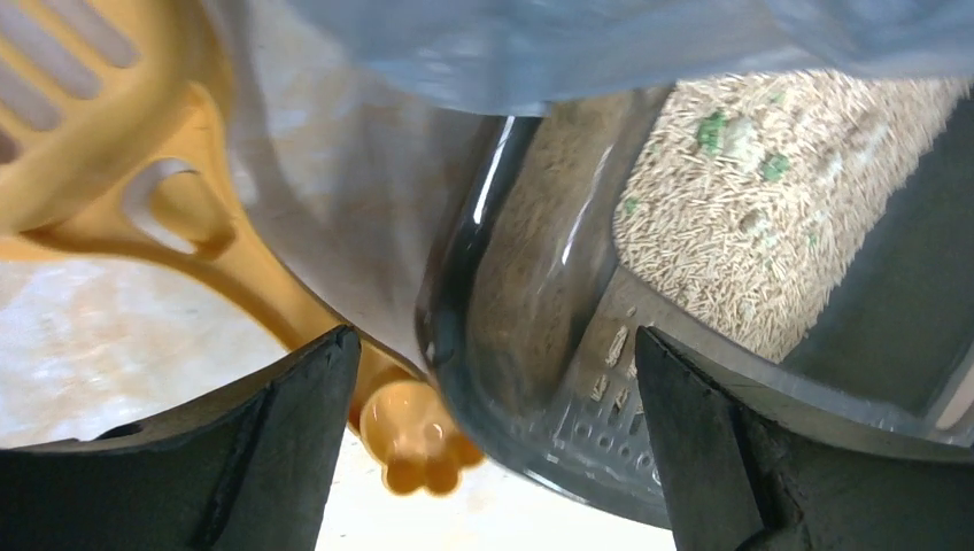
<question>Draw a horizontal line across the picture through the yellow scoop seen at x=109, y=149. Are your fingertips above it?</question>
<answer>No.</answer>
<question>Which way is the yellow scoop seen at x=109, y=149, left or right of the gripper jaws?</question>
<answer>Hmm, left.</answer>
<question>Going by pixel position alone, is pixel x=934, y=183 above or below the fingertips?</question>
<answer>Pixel x=934, y=183 appears above the fingertips in the frame.</answer>
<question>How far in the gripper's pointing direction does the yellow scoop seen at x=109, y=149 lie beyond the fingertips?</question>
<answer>2.8 centimetres or so.</answer>
